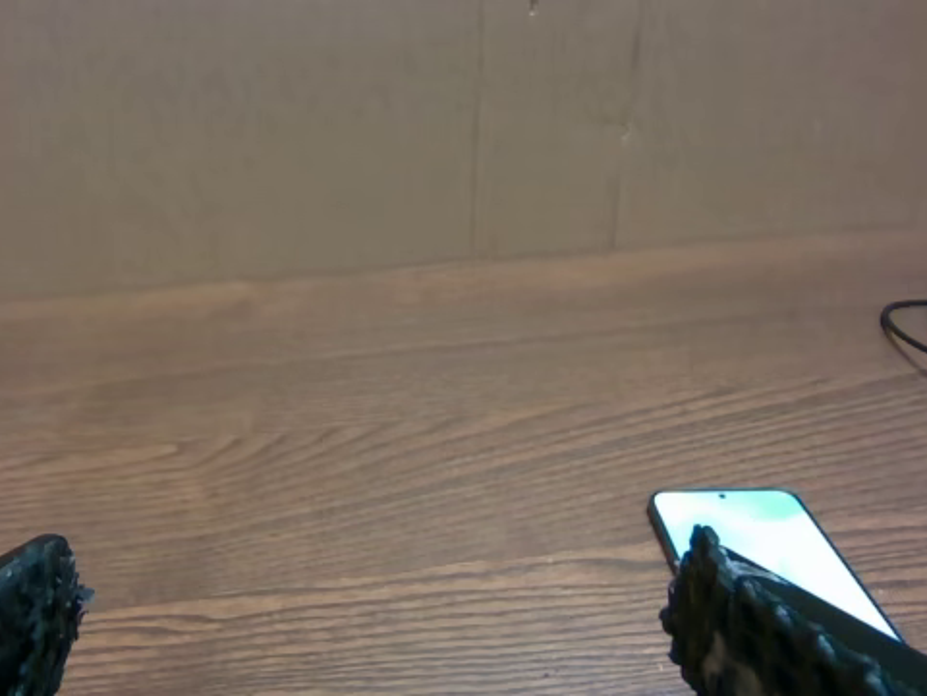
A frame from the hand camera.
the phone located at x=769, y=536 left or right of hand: right
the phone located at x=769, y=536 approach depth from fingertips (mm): 160
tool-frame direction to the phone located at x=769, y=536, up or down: down
